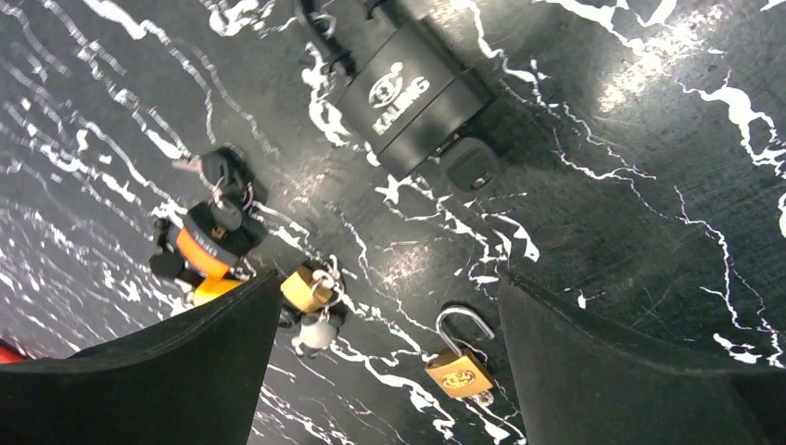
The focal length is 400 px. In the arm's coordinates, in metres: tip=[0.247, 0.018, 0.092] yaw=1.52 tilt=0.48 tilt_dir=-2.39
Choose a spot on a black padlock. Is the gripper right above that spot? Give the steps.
Black padlock: pixel (413, 96)
Spot straight below the gripper: (442, 187)
Offset right in the picture ≈ -0.009 m
Offset up in the picture ≈ 0.053 m
Picture right, in the arm's axes = (cos(yaw), sin(yaw)) = (cos(1.52), sin(1.52)) = (0.051, 0.999)
Picture up, in the arm's axes = (-sin(yaw), cos(yaw)) = (-0.999, 0.051)
Move = offset right × picture right + offset up × picture up = -0.009 × (0.051, 0.999) + 0.053 × (-0.999, 0.051) = (-0.053, -0.006) m
Target = tip + move = (0.247, 0.018) + (-0.053, -0.006) = (0.194, 0.012) m
Length of the move = √((-0.053)² + (-0.006)²) = 0.053 m
Lined up (within 0.02 m)? 0.053 ≥ 0.02, so no
